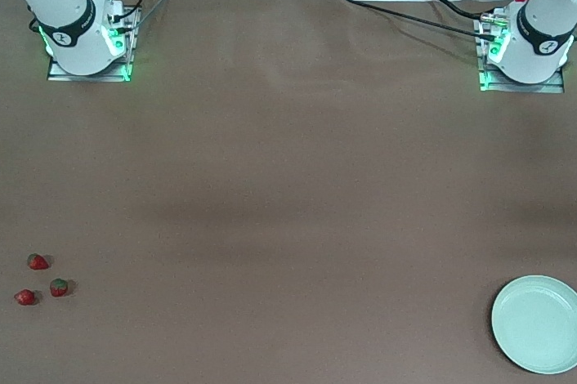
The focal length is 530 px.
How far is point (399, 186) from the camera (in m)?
1.168
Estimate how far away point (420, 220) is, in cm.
114.1
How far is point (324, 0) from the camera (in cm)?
129.6
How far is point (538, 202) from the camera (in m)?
1.152
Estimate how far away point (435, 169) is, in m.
1.185
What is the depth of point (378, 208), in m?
1.148
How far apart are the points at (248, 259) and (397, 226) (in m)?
0.325
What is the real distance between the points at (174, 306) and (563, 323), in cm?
78.2
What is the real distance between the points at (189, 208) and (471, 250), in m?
0.609
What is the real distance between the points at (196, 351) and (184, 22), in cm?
81.2
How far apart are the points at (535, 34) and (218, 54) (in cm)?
70.9
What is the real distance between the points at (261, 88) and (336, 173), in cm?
27.3
